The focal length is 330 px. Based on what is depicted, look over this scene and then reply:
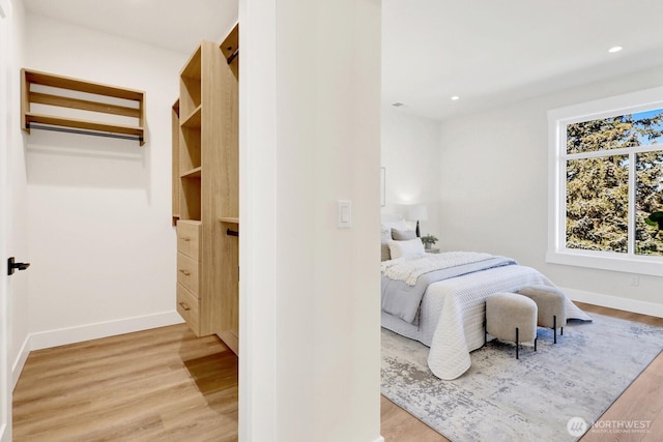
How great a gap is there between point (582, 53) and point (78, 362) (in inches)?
210

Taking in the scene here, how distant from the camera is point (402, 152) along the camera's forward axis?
17.8 ft

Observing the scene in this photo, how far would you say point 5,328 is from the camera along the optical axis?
136 cm

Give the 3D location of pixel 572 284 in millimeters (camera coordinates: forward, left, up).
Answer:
(4395, -3189, -837)

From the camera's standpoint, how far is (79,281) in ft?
9.75

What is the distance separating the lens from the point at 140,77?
10.5 feet

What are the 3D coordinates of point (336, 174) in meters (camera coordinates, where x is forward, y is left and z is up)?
(1.40, -0.02, 0.20)

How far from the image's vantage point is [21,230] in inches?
97.7

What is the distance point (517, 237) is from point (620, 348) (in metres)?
2.24

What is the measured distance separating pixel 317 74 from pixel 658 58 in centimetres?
423

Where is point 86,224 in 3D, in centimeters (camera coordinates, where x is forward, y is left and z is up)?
(299, 221, -3)

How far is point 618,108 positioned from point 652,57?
0.61m

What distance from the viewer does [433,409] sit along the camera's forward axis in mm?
1996

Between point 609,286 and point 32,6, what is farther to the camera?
point 609,286

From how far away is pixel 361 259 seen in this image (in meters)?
1.50

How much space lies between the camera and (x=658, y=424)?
6.08ft

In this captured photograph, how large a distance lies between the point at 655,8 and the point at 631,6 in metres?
0.21

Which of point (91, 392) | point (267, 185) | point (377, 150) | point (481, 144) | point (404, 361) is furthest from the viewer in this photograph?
point (481, 144)

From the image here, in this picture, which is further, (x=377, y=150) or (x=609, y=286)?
(x=609, y=286)

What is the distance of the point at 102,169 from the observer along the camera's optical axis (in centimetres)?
305

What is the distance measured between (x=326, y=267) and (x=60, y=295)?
9.25ft

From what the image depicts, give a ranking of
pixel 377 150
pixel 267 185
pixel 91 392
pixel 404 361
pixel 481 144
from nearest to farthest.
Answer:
pixel 267 185 < pixel 377 150 < pixel 91 392 < pixel 404 361 < pixel 481 144
